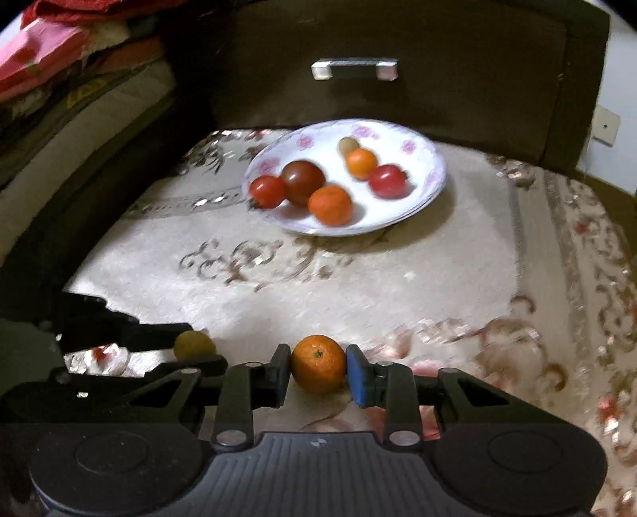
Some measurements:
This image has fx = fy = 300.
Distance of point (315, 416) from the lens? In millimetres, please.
156 mm
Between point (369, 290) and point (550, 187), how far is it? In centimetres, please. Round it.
24 cm
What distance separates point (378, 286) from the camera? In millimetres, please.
203 mm
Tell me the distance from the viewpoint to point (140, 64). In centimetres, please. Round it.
27 cm
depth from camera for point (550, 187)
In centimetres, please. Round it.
23 cm
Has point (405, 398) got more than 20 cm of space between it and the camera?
no
